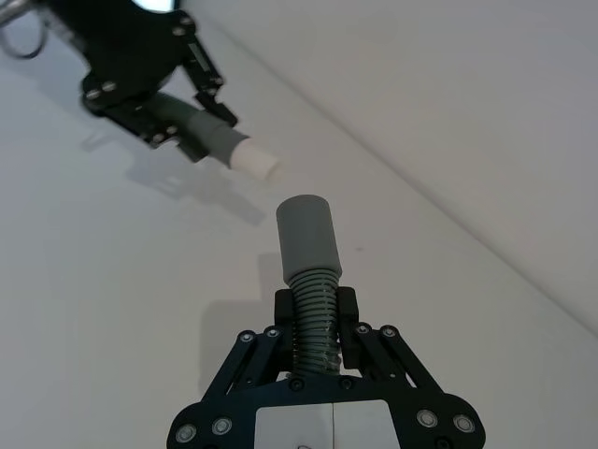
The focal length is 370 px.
How far back from the lens is the spot at (248, 322) (cm)? A rough figure will do.

30 cm

I want to know how far the spot at (447, 29) is from the camera. Measure in cm. A rough figure will do.

38 cm

Let me know whether the spot at (263, 16) is farther from the camera than 100 cm. Return a boolean.

false

which of the spot at (566, 101) and the spot at (348, 109) does the camera see from farther away

the spot at (348, 109)

Depth reading at the spot at (269, 138) (cm)? A rough figure will do.

47 cm

Looking at this photo, what's the depth of the spot at (564, 270) (cm)? A rough figure will do.

41 cm

